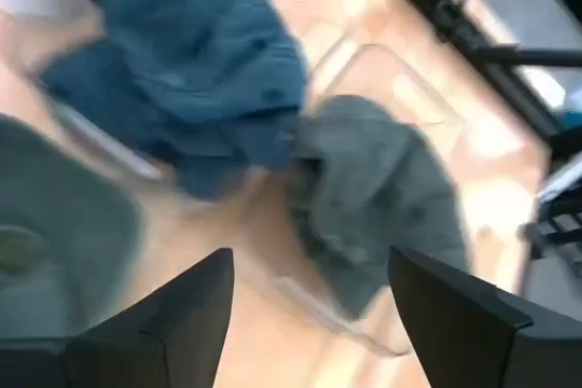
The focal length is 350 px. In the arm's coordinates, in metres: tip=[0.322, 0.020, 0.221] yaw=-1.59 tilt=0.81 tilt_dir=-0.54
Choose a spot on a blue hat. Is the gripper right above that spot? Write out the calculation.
Blue hat: at (186, 86)
Where the gripper would land: (168, 295)
Error right in the picture ~ -0.022 m, after correcting for the viewing angle (in raw pixels, the point is right of the landing spot)
Error up in the picture ~ 0.130 m
Picture right, in the arm's axes = (cos(yaw), sin(yaw)) = (cos(-1.59), sin(-1.59)) = (-0.019, -1.000)
Picture up, in the arm's axes = (-sin(yaw), cos(yaw)) = (1.000, -0.019)
Move = error right * picture right + error up * picture up = -0.022 * (-0.019, -1.000) + 0.130 * (1.000, -0.019) = (0.130, 0.020) m
Target = tip + move = (0.322, 0.020) + (0.130, 0.020) = (0.452, 0.040) m
Length of the move = sqrt(0.130**2 + 0.020**2) = 0.132 m
Lined up (within 0.02 m)? 0.132 >= 0.02, so no
